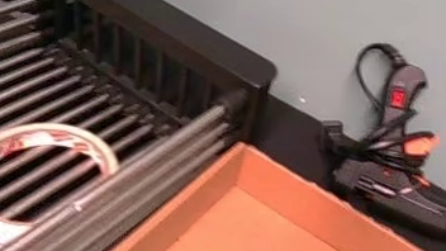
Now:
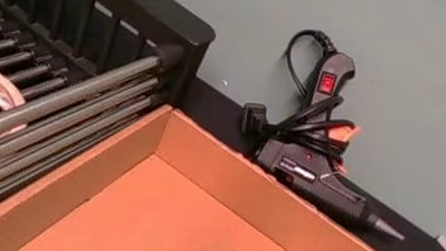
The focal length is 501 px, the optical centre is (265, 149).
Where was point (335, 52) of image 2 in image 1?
[404, 64]
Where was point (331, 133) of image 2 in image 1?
[407, 148]
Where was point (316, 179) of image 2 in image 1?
[396, 195]
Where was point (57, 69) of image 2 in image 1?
[143, 116]
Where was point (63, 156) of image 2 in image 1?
[150, 209]
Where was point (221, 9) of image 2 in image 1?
[288, 32]
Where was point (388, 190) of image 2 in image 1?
out of view
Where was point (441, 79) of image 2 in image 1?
out of view
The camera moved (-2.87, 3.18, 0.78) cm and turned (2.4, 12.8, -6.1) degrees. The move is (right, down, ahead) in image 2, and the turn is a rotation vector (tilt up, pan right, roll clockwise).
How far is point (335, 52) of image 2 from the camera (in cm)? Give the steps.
Same point in image 1: (404, 64)
Lens distortion: small
With the camera's turn undone = (404, 64) rotated by (-2.4, -12.8, 6.1) degrees = (295, 97)
Parallax in y = 97 − 52 = 45 px
Pixels from centre = 97 − 149 = -52 px
Depth = (focal length × move down − pixels from centre × move ahead) / parallax = (501 × 3.18 − (-52) × 0.78) / 45 = (1593.18 − (-40.56)) / 45 = 1633.74 / 45 = 36.3 cm
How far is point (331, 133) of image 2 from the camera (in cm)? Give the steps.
Same point in image 1: (407, 148)
Lens distortion: small
With the camera's turn undone = (407, 148) rotated by (-2.4, -12.8, 6.1) degrees = (290, 177)
Parallax in y = 177 − 133 = 44 px
Pixels from centre = 177 − 149 = 28 px
Depth = (focal length × move down − pixels from centre × move ahead) / parallax = (501 × 3.18 − 28 × 0.78) / 44 = (1593.18 − 21.84) / 44 = 1571.34 / 44 = 35.7 cm
